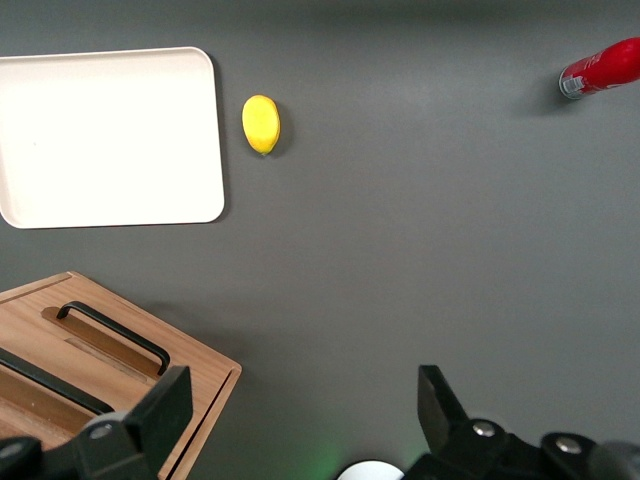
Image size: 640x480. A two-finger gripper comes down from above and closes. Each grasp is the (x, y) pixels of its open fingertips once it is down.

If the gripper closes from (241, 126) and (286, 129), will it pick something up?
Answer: Yes

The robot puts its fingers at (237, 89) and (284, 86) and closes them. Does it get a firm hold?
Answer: No

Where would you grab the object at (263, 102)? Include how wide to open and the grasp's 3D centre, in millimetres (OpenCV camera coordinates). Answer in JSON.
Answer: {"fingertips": [[241, 128], [287, 125]], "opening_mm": 72, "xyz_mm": [-93, -175, 593]}

